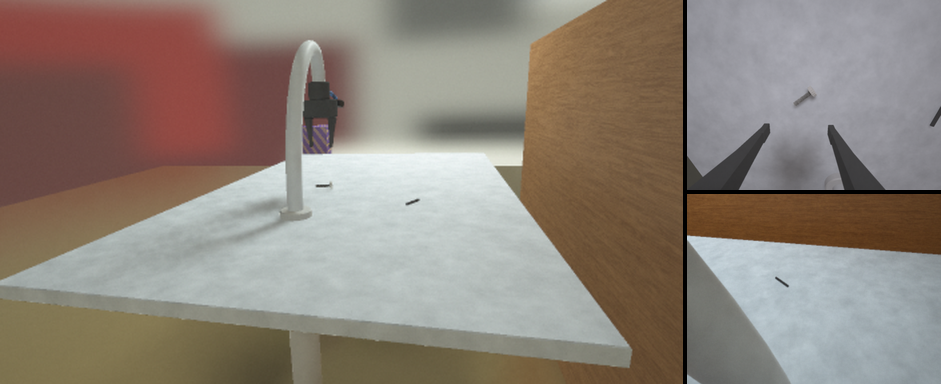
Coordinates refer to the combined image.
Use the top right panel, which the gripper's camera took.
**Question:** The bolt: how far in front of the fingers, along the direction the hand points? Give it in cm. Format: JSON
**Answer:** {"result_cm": 13.6}

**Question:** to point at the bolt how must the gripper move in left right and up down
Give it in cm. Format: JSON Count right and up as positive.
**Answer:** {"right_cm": 0.8, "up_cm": 1.0}

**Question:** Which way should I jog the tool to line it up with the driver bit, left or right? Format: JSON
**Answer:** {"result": "right"}

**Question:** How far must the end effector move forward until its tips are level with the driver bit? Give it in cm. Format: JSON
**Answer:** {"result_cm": 14.9}

